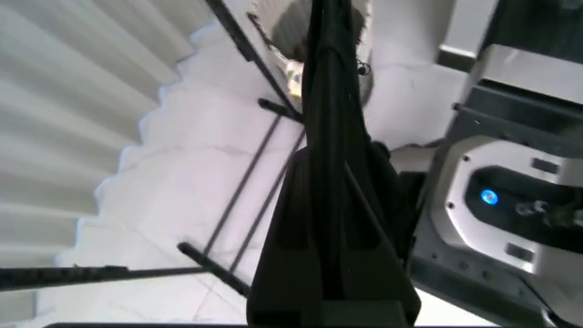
- distance from camera to the spot at (298,25): 46.0in
- camera range to the spot at (414,31): 48.9in
- less depth (the spot at (414,92) vs the spot at (166,118)): the spot at (414,92)
- measured distance the spot at (414,92) to the spot at (66,98): 55.0in
